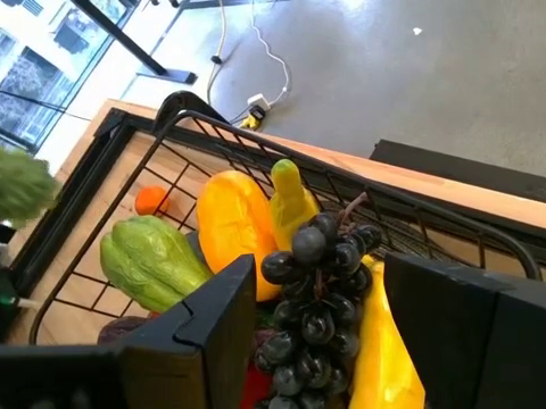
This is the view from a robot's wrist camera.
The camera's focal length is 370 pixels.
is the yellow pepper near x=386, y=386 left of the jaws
No.
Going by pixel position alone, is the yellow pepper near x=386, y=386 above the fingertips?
No.
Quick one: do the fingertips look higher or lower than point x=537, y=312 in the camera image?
Higher.
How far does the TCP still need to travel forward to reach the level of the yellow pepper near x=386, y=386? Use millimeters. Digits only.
44
